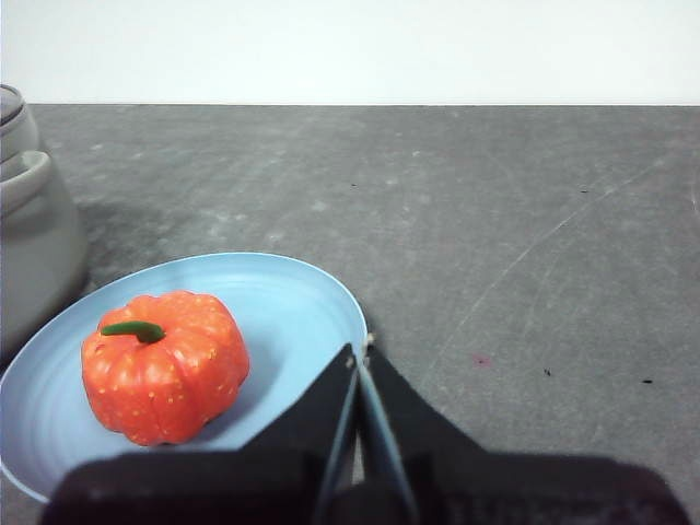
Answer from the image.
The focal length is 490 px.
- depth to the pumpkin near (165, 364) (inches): 9
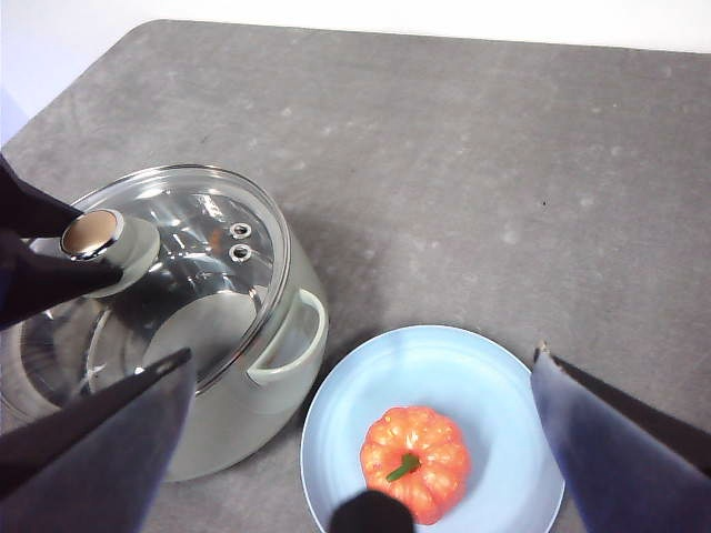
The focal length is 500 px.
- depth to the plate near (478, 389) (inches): 17
